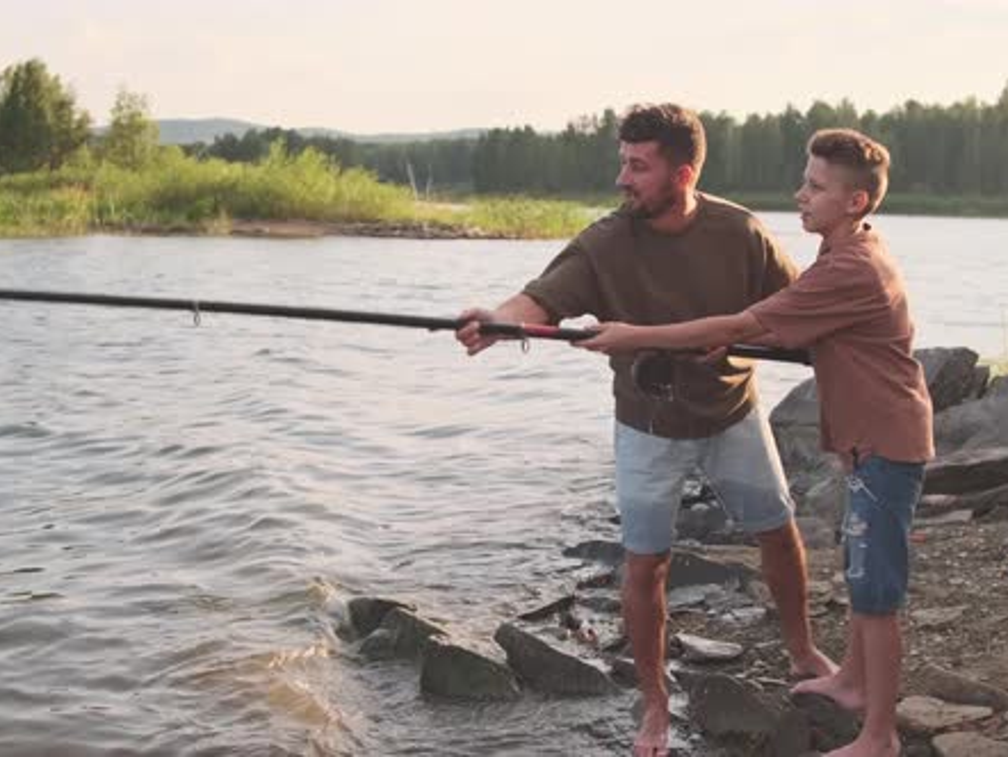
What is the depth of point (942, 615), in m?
6.12
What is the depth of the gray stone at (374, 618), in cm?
703.5
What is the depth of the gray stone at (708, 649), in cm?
604.7
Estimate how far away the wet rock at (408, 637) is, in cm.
660.2
